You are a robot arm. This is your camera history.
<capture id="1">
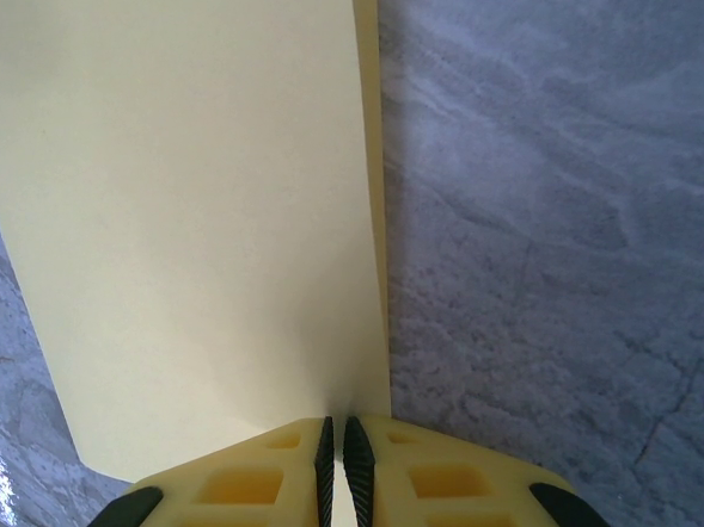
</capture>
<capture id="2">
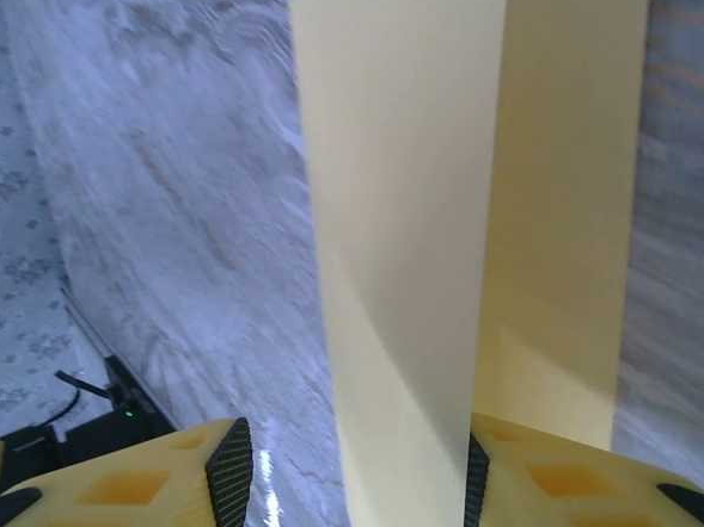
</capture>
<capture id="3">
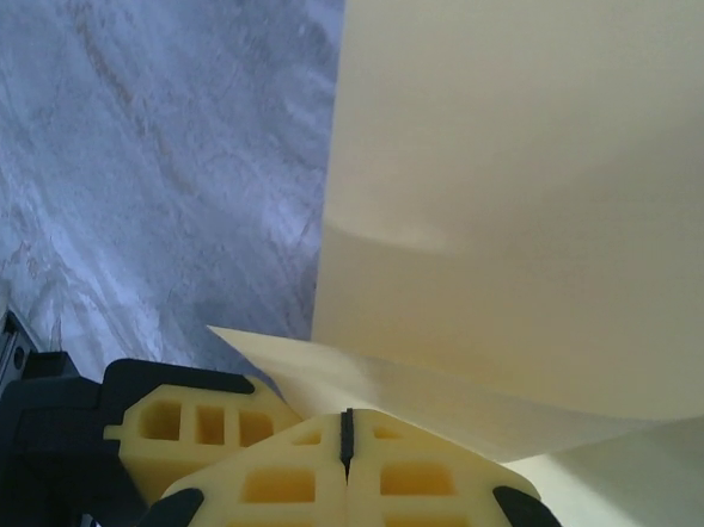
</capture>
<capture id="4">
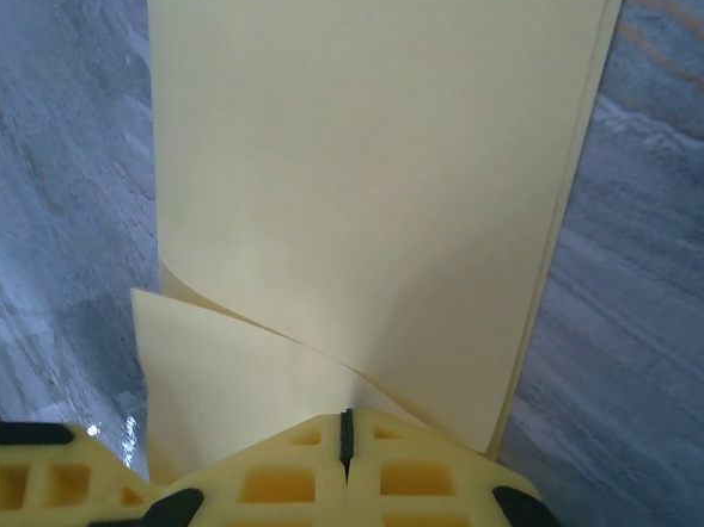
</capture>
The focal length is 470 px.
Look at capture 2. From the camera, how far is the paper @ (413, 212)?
12.8 cm
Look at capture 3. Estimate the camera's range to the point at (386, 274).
11.6 cm
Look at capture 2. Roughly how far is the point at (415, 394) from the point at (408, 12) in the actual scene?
10.9 cm
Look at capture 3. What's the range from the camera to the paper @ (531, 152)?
8.9 cm
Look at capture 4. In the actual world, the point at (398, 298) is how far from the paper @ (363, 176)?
2.2 cm
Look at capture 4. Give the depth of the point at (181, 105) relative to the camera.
10.8 cm
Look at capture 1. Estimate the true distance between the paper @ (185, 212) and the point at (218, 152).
1.5 cm
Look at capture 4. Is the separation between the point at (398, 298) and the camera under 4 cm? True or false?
False
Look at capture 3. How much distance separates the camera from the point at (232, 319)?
16.3 cm
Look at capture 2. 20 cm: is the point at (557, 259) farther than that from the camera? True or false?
False
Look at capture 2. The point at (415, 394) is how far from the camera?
14.9 cm
